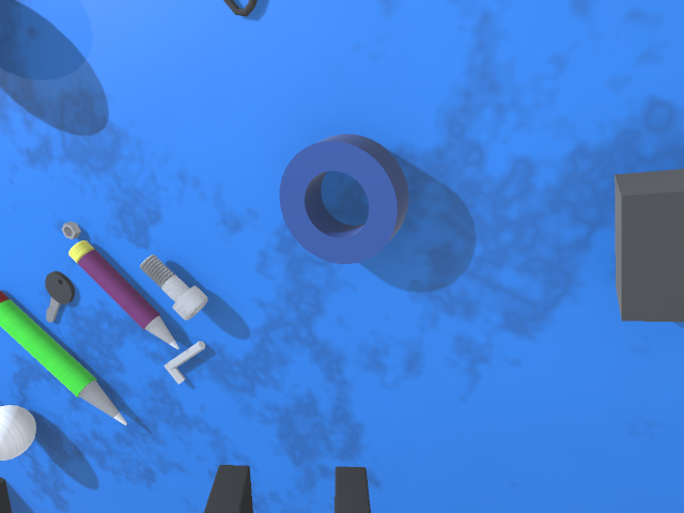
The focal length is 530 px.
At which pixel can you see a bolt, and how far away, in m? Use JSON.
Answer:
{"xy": [174, 288], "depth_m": 0.307}

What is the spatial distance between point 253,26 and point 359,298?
0.143 m

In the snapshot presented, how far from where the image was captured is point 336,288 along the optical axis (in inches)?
11.06

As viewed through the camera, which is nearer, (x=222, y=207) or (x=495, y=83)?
(x=495, y=83)

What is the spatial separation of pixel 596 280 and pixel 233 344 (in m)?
0.207

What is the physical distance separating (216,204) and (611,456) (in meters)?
0.240

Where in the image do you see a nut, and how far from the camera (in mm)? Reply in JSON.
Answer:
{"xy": [71, 230], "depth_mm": 341}

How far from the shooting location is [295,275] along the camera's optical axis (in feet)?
0.944

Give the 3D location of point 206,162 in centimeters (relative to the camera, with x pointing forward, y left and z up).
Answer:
(28.3, 7.3, 5.0)

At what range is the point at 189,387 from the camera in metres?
0.355

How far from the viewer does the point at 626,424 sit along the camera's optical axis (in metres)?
0.248

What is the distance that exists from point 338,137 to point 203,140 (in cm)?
8.2

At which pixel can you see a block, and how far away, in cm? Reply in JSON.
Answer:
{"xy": [650, 245], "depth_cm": 18.6}

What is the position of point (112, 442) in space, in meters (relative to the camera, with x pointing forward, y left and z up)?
(0.413, 0.180, -0.146)

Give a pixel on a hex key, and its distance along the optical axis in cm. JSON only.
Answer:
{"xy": [182, 359], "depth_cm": 34.0}

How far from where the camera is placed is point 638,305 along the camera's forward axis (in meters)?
0.195

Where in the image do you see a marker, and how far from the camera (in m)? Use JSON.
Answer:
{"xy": [120, 291], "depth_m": 0.328}

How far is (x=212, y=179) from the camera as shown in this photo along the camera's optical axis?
0.935 ft

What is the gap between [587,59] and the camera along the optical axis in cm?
20.0

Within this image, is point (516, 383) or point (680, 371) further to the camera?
point (516, 383)

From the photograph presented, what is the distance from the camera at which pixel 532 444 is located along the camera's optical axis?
271 mm

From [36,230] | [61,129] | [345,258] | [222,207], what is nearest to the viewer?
[345,258]
